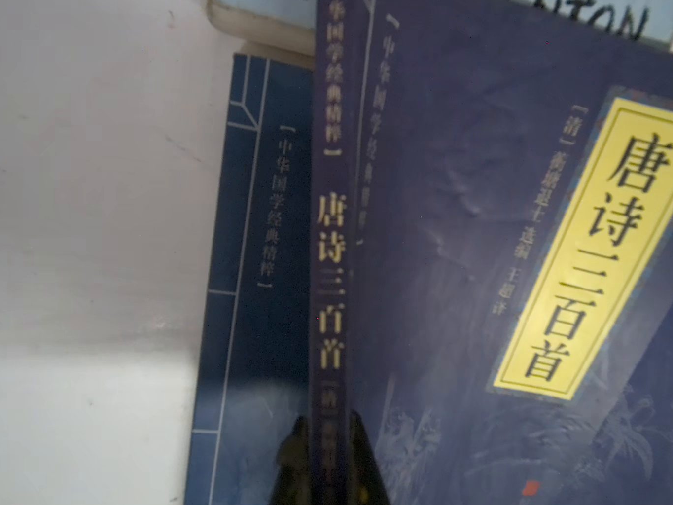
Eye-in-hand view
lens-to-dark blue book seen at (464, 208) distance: 107 mm
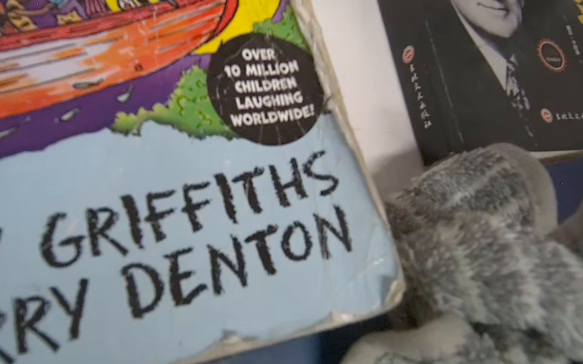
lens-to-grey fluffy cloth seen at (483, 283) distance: 94 mm
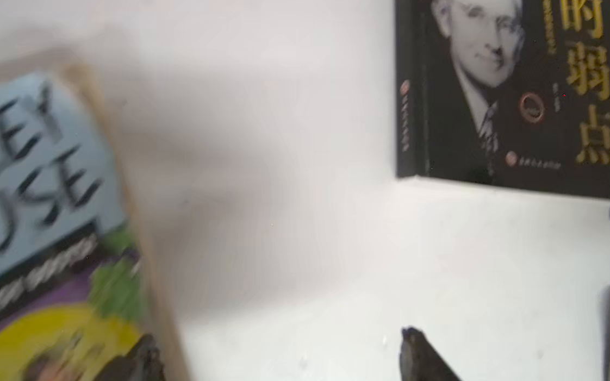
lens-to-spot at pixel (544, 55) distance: 214 mm
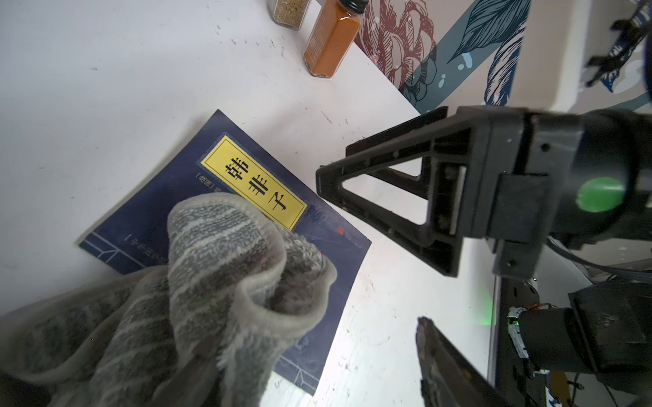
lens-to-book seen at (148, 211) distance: 164 mm
